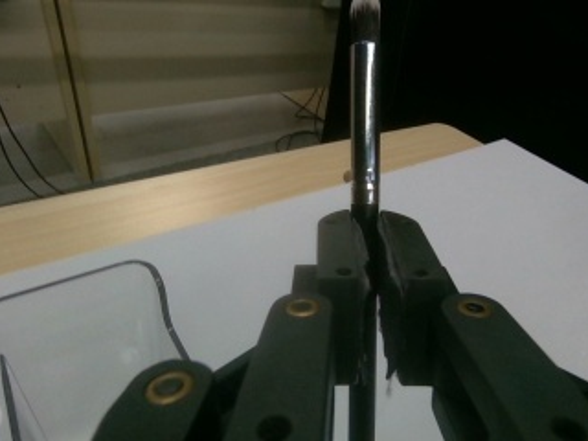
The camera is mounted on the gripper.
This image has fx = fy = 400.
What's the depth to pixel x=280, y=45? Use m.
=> It's 1.623 m away.
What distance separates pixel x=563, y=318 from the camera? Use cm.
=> Pixel x=563, y=318 sits about 27.8 cm away.
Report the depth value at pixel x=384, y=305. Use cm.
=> Somewhere near 8.7 cm.
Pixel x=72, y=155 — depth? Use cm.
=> About 143.2 cm.
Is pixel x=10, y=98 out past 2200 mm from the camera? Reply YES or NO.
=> NO
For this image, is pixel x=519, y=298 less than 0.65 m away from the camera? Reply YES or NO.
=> YES
